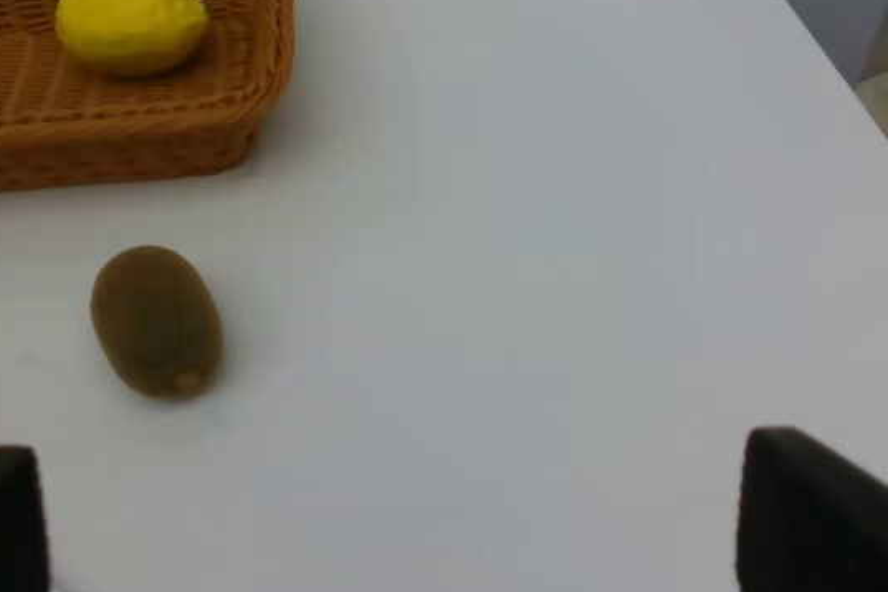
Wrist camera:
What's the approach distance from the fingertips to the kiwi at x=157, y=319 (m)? 0.286
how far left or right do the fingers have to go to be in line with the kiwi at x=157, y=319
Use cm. 8.9 left
